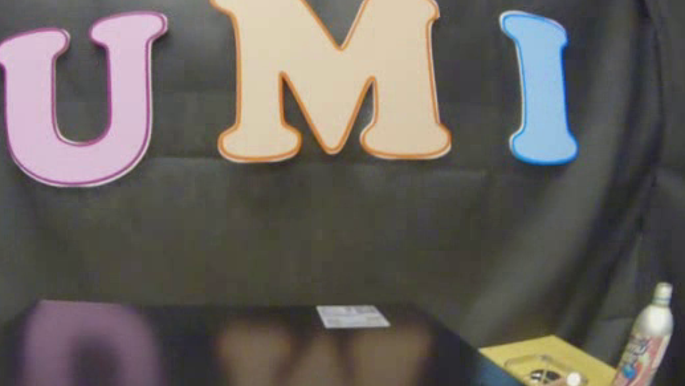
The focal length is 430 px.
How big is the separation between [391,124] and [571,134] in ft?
1.199

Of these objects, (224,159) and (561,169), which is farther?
(561,169)

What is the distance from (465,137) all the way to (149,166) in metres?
0.485

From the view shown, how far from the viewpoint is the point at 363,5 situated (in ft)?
2.072

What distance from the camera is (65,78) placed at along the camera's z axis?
0.558 metres

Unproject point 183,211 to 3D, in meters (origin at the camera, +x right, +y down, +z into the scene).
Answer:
(-0.225, 0.029, 0.588)

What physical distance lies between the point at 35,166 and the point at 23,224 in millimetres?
111

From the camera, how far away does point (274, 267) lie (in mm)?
615

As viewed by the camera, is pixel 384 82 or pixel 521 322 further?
pixel 521 322

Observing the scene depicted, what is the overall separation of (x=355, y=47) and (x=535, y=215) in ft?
1.406

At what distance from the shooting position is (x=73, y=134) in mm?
561

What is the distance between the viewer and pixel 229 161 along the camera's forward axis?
59.8cm

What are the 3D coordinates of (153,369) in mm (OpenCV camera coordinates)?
(-94, 106, 193)

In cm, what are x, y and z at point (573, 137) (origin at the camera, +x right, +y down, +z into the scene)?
(43.7, -12.5, 71.8)

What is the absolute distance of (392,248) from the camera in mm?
650

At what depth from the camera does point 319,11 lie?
619mm

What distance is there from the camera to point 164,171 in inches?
22.90

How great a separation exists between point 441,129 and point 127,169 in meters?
0.477

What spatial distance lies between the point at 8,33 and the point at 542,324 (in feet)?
3.687

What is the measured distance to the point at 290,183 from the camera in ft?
2.021

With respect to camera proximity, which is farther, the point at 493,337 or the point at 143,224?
the point at 493,337
